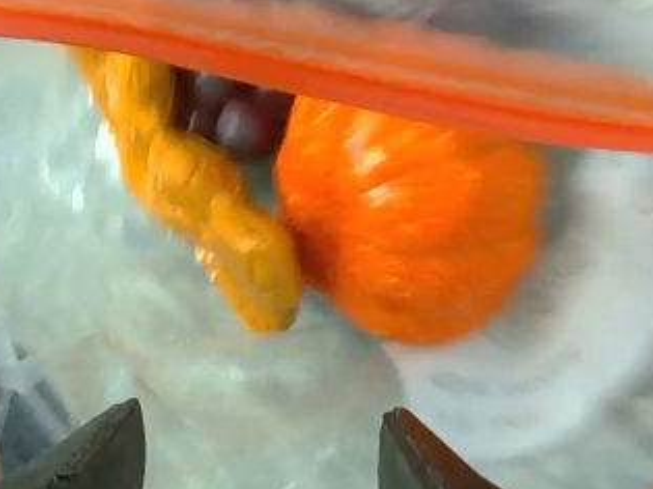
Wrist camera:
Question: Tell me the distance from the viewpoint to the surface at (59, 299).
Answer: 40.4 cm.

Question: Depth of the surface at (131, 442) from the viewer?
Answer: 13.9 cm.

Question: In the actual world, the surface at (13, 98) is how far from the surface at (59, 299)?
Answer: 11.0 cm.

